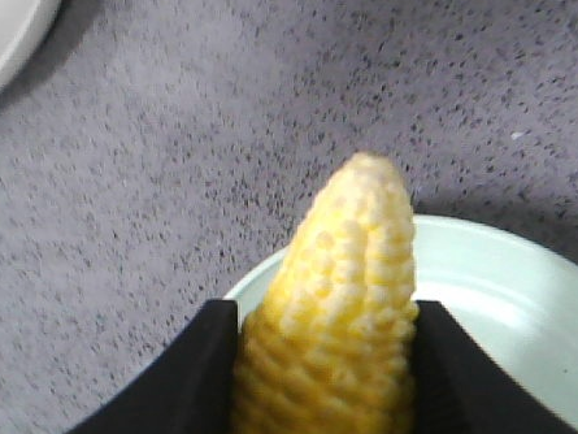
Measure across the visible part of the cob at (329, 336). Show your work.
Physical size ≈ 3.0 cm
Edge pixels: (242, 336), (412, 337)
Apparent size = √((412 − 242)² + (337 − 336)²) = 170 px
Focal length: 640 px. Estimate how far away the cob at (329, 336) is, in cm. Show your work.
Distance from the camera = focal length × physical size / apparent size = 640 × 3.0 / 170 = 11.3 cm
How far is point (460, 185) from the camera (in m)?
0.23
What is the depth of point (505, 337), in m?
0.20
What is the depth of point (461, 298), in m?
0.21
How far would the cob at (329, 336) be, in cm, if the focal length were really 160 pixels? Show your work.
Distance from the camera = focal length × physical size / apparent size = 160 × 3.0 / 170 = 2.8 cm
